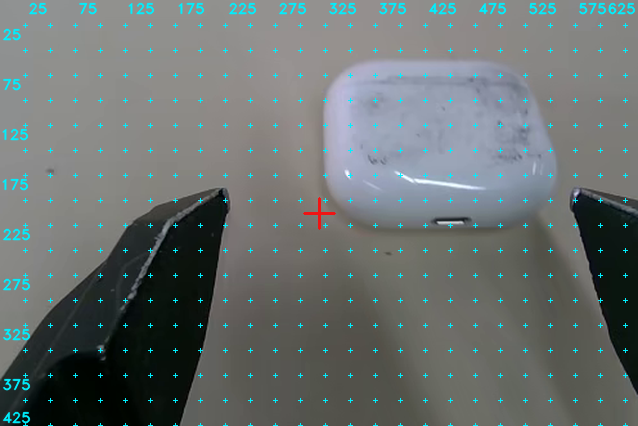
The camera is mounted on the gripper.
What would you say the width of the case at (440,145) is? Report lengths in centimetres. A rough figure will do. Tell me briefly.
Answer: To fit around the case at (440,145), the fingers should spread 5 centimeters.
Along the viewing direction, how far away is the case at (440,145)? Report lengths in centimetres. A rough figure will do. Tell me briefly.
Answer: The camera is separated from the case at (440,145) by 11 centimeters.
